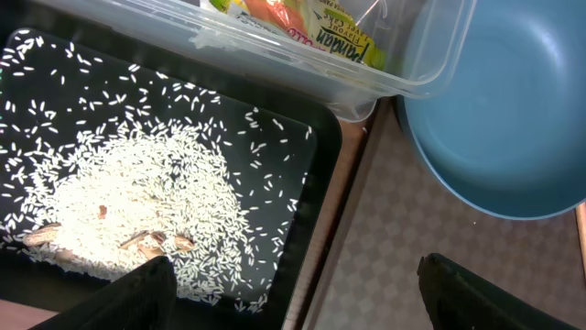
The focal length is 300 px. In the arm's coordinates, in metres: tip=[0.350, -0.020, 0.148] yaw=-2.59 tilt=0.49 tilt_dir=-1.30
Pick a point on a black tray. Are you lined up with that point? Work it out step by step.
Black tray: pixel (35, 284)
Spot straight below the gripper: (266, 208)
Offset right in the image ≈ -0.170 m
Offset up in the image ≈ -0.055 m
Image right, in the arm's axes = (cos(yaw), sin(yaw)) = (cos(-2.59), sin(-2.59)) = (-0.852, -0.524)
Image up, in the arm's axes = (-sin(yaw), cos(yaw)) = (0.524, -0.852)
Move = offset right * image right + offset up * image up = -0.170 * (-0.852, -0.524) + (-0.055) * (0.524, -0.852) = (0.116, 0.136) m
New position = tip + move = (0.350, -0.020) + (0.116, 0.136) = (0.466, 0.116) m
Distance to move = sqrt(0.116^2 + 0.136^2) = 0.179 m
Lined up (within 0.02 m)? 0.179 >= 0.02, so no
